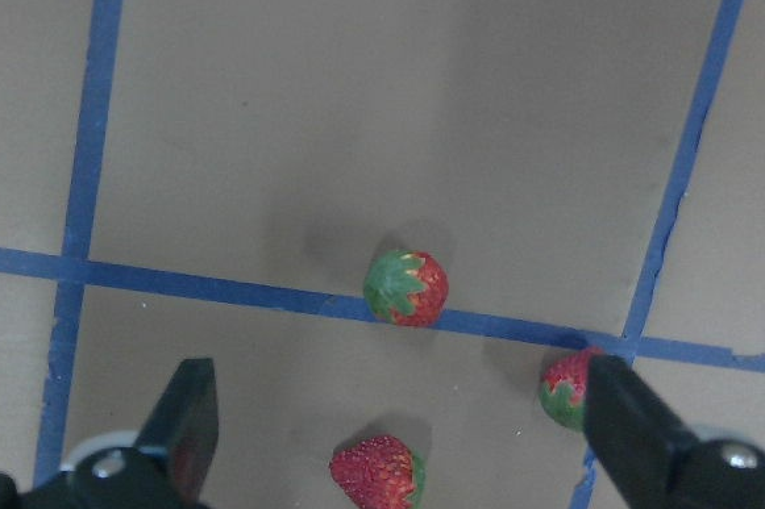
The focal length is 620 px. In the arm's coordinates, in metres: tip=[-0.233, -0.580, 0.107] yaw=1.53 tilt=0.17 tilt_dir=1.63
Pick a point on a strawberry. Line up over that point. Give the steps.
Strawberry: at (377, 472)
Going straight down, the gripper lands at: (348, 276)
Gap right in the picture ≈ 0.007 m
Gap up in the picture ≈ -0.077 m
Picture right, in the arm's axes = (cos(yaw), sin(yaw)) = (cos(1.53), sin(1.53)) = (0.041, 0.999)
Picture up, in the arm's axes = (-sin(yaw), cos(yaw)) = (-0.999, 0.041)
Move = gap right · picture right + gap up · picture up = 0.007 · (0.041, 0.999) + (-0.077) · (-0.999, 0.041) = (0.077, 0.004) m
Goal = tip + move = (-0.233, -0.580) + (0.077, 0.004) = (-0.156, -0.576) m
Distance to move = √(0.077² + 0.004²) = 0.077 m
Lined up already (within 0.02 m)? 0.077 ≥ 0.02, so no
